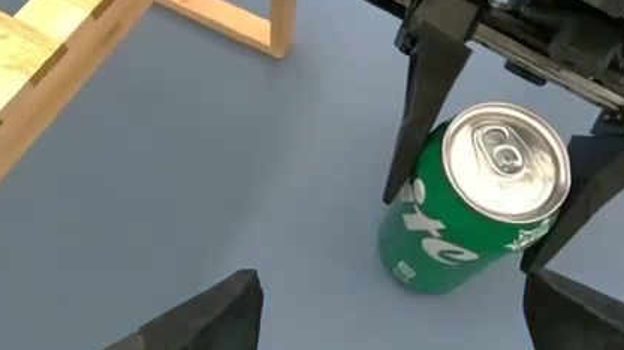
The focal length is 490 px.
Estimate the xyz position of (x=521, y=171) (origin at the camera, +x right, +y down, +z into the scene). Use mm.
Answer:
(87, -2, 194)

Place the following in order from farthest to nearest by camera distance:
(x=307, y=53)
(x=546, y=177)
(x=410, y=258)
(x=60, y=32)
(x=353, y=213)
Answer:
(x=307, y=53)
(x=353, y=213)
(x=410, y=258)
(x=546, y=177)
(x=60, y=32)

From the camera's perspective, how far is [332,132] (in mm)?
339

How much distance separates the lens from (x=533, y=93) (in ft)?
1.225

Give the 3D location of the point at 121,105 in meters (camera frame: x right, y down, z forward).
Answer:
(-0.123, -0.045, 0.330)

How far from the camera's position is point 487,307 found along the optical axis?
290mm

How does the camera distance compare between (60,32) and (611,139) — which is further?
(611,139)

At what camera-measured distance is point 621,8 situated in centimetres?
14.8

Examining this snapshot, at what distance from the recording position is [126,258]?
0.923 ft

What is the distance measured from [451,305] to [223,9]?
261 millimetres

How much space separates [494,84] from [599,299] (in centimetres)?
31.7

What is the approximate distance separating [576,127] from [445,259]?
214 mm

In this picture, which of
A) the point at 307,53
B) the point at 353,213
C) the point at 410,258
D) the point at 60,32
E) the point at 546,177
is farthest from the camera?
the point at 307,53

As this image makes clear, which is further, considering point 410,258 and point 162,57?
point 162,57

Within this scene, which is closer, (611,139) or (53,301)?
(611,139)

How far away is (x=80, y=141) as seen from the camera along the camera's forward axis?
31.4 centimetres

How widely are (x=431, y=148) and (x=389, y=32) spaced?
21.2 cm

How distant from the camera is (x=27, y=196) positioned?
0.960 feet

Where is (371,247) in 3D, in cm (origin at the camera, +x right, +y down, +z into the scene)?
(3.8, 4.6, 30.1)

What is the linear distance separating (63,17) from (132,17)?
2.5 centimetres

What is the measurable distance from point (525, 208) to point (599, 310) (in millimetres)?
115

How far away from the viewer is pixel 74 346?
0.255 metres

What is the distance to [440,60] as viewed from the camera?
0.635 feet
